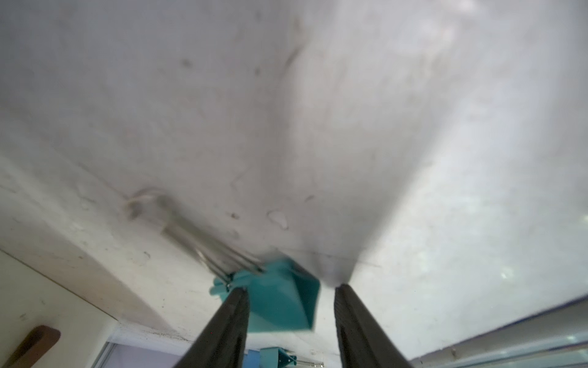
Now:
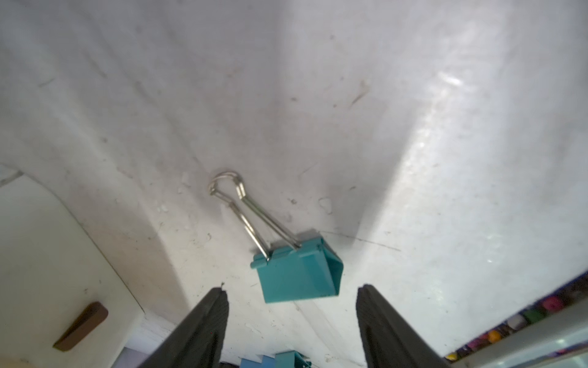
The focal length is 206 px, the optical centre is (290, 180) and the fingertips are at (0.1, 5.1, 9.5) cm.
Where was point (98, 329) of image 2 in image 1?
[51, 351]
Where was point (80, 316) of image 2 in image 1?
[23, 342]
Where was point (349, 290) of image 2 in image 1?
[327, 303]
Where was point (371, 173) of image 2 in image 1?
[333, 177]
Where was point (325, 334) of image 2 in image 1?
[305, 336]
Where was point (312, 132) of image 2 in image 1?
[233, 121]
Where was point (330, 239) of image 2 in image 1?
[297, 257]
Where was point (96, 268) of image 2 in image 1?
[32, 290]
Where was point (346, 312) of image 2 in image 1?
[325, 320]
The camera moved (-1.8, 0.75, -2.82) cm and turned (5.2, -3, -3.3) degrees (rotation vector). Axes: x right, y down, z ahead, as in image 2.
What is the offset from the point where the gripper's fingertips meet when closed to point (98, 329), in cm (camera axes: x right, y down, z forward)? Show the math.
Same point in image 1: (51, 351)
Lens distortion: small
With the camera's turn undone = (51, 351) rotated by (-5.2, 3, 3.3) degrees = (48, 359)
Parallax in x = 48 - 98 = -50 px
Pixels from centre = 48 - 290 = -242 px
Depth = (focal length * move right - pixels from centre * move ahead) / parallax = (206 * (-1.8) - (-242) * (-2.82)) / (-50) = (-370.8 - 682.44) / (-50) = -1053.24 / (-50) = 21.1 cm
Right of the camera ≈ -19.7 cm
Down from the camera ≈ 14.4 cm
Offset = (right, down, depth) - fingertips = (-19.7, 14.4, 21.1) - (0.1, 5.1, 9.5) = (-19.8, 9.3, 11.6) cm
If I closed now, would that point be between the fingertips? no
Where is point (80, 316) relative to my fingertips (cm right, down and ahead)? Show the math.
Same point in image 1: (23, 342)
Lens distortion: small
With the camera's turn undone = (23, 342) rotated by (-5.2, 3, 3.3) degrees = (23, 346)
Parallax in x = 23 - 80 = -57 px
Pixels from centre = 23 - 290 = -267 px
Depth = (focal length * move right - pixels from centre * move ahead) / parallax = (206 * (-1.8) - (-267) * (-2.82)) / (-57) = (-370.8 - 752.94) / (-57) = -1123.74 / (-57) = 19.7 cm
Right of the camera ≈ -20.1 cm
Down from the camera ≈ 12.2 cm
Offset = (right, down, depth) - fingertips = (-20.1, 12.2, 19.7) - (0.1, 5.1, 9.5) = (-20.2, 7.1, 10.2) cm
If I closed now, would that point be between the fingertips? no
